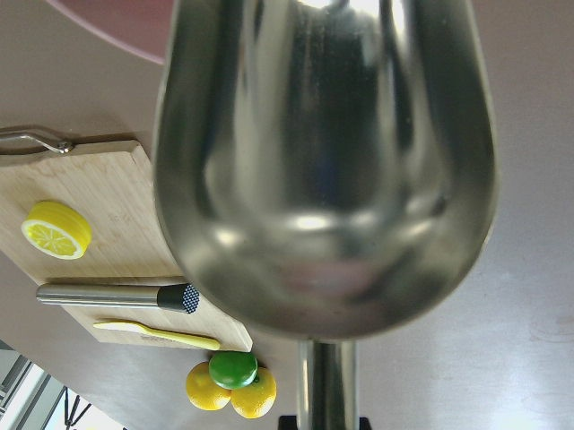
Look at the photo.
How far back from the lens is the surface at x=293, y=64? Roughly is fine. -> About 14 centimeters
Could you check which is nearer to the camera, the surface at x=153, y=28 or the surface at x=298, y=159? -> The surface at x=298, y=159
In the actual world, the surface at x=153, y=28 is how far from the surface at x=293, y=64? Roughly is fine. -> About 8 centimeters
